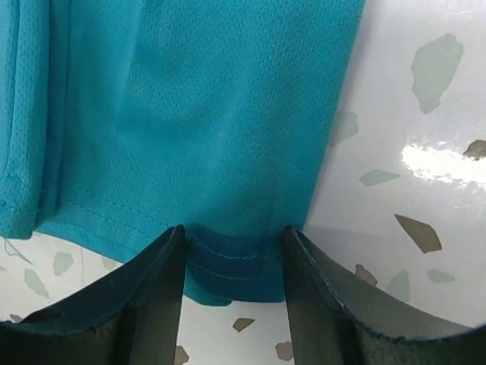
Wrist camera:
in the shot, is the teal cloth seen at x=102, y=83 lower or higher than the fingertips higher
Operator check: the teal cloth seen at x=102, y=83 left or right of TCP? left
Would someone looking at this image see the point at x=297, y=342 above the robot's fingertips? no
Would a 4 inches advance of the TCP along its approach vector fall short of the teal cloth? no
